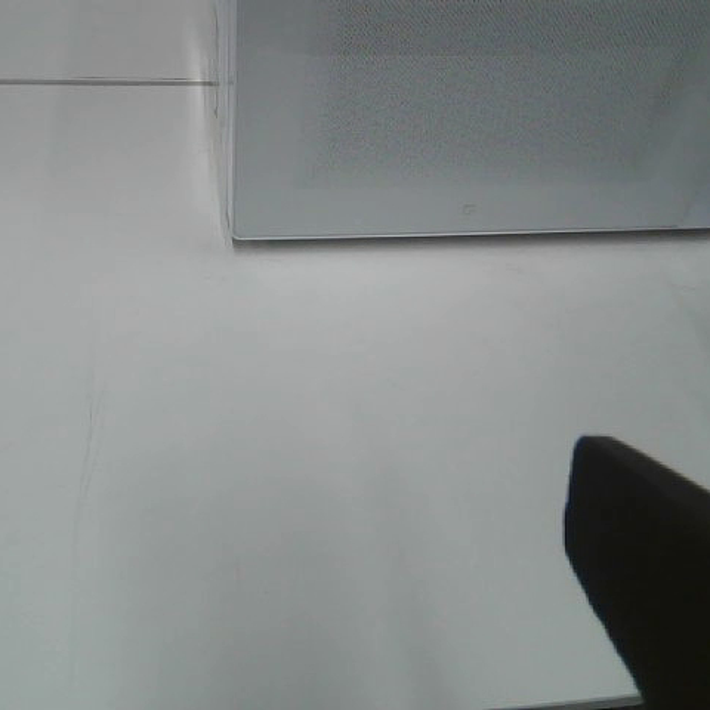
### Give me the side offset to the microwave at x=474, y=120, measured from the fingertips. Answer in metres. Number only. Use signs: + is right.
0.136

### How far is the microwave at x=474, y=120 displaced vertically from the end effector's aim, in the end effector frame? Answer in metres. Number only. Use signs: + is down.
-0.025

